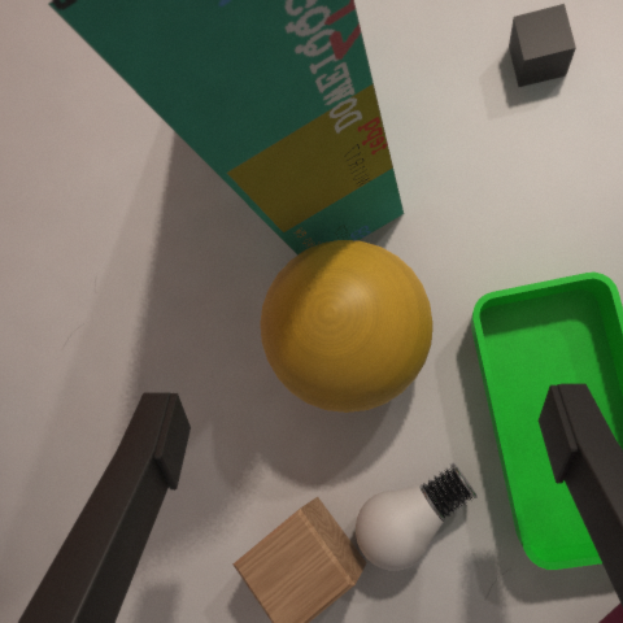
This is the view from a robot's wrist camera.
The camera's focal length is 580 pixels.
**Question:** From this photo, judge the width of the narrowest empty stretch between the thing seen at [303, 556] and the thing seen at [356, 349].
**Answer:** 3.3 centimetres.

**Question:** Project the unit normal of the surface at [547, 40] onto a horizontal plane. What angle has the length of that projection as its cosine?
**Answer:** 90 deg.

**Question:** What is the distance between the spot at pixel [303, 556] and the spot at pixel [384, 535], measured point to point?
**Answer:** 2.7 centimetres.

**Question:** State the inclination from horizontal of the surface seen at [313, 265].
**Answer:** 37 deg.

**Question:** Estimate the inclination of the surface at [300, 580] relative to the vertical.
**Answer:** 90 deg.

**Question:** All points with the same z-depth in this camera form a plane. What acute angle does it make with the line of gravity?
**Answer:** 74 deg.

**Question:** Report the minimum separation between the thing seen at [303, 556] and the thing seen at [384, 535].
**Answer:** 0.4 centimetres.

